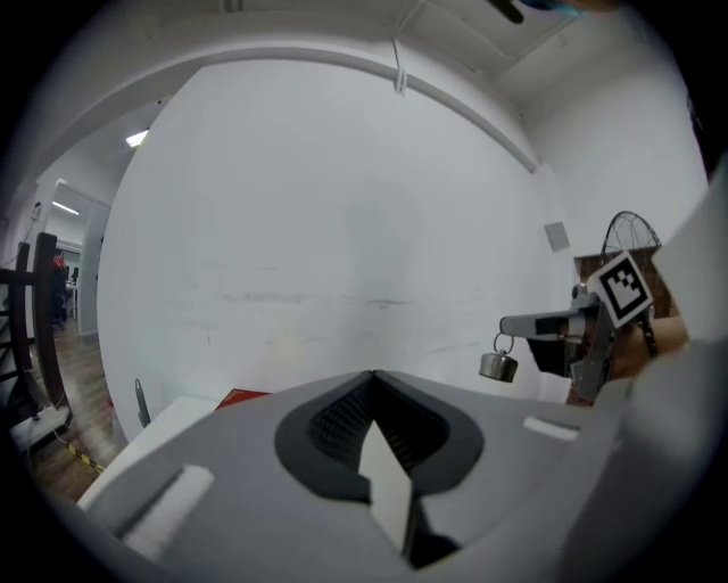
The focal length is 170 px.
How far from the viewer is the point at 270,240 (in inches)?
14.64

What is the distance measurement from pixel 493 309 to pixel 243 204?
0.90m

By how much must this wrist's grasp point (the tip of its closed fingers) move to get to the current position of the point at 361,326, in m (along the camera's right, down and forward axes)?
(-0.020, 0.040, 0.325)

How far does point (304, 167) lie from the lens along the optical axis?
0.40 meters

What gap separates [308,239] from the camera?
1.310 ft

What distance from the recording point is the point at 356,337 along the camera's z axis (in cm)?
43.0

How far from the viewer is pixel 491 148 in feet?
2.28

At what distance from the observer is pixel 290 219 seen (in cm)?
38.6

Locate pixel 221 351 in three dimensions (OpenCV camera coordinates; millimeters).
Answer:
(-349, 149, 329)

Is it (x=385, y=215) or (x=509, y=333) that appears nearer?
(x=509, y=333)

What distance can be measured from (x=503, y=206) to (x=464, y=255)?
0.45 metres

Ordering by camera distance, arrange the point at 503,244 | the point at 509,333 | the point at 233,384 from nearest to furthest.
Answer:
the point at 509,333 → the point at 233,384 → the point at 503,244

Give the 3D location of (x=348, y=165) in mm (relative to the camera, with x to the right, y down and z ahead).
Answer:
(-50, -360, 432)

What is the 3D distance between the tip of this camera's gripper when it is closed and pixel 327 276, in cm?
33.0

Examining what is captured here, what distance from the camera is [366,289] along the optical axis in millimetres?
441

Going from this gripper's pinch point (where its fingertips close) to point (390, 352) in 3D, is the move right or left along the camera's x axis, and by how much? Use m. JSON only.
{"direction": "right", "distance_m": 0.061}

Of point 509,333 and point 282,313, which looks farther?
point 282,313

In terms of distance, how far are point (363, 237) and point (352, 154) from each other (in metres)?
0.27

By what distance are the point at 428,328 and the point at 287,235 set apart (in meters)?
0.47

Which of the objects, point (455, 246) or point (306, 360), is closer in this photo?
point (306, 360)

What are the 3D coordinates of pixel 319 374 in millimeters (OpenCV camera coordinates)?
(-118, 212, 398)

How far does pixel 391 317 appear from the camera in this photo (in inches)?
18.12

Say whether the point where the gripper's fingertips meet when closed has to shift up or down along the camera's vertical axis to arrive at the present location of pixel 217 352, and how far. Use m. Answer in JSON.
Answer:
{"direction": "down", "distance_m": 0.098}

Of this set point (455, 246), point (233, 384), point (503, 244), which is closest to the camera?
point (233, 384)

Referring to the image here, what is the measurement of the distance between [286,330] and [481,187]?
93.0 cm

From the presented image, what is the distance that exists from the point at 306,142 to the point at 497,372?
67.9cm

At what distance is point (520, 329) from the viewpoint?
15.4cm
